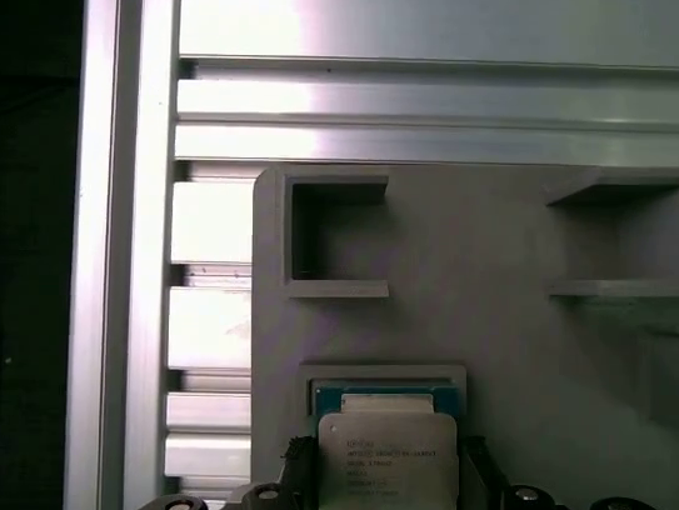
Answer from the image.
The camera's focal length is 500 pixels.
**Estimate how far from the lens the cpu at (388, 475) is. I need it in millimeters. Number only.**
147

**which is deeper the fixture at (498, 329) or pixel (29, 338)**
pixel (29, 338)

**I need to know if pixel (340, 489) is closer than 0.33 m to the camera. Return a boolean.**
true

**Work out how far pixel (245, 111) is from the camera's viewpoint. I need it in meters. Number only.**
0.194

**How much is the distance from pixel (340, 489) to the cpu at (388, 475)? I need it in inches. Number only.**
0.6

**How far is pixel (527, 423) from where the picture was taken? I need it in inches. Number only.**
6.9

